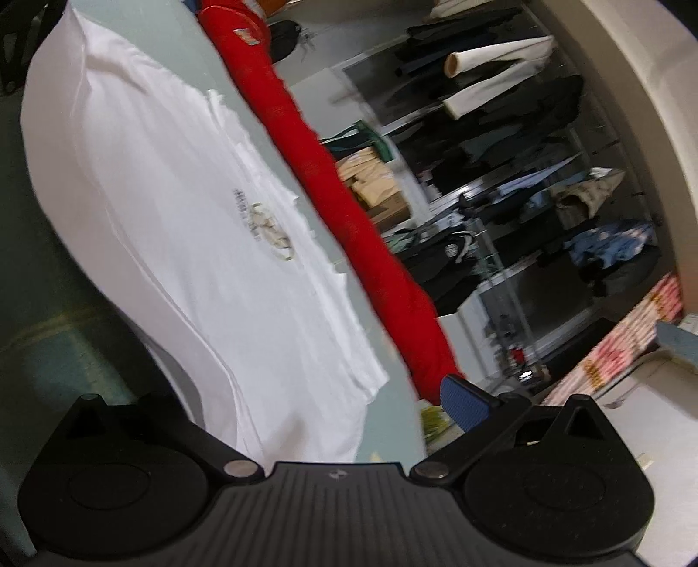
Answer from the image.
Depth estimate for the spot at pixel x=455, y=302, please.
about 2027 mm
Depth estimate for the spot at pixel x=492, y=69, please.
about 1501 mm
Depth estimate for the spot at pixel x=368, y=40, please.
about 2045 mm
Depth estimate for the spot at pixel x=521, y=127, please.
about 1581 mm
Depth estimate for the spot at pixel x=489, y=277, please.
about 2288 mm
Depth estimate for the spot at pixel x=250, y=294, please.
about 238 mm
